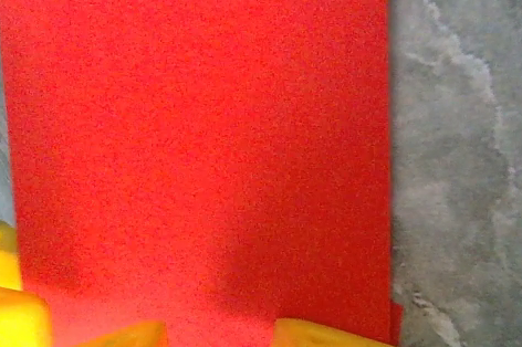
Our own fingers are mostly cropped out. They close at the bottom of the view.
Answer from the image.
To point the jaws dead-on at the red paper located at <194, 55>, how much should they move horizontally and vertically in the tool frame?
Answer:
0.006 m left; 0.057 m up
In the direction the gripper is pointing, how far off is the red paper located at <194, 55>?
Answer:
0.016 m
